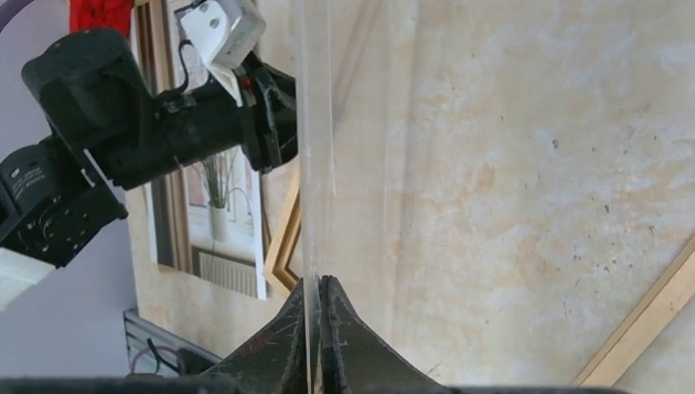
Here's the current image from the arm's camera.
Input: Going by depth from the camera, is point (10, 353) the nearer one relative to point (545, 162)?
Output: Nope
Input: Does point (608, 364) fall at a range of less than 20 centimeters from the camera?
Output: Nope
Input: Is distance camera to point (575, 312) smaller than 20 centimeters?
Output: Nope
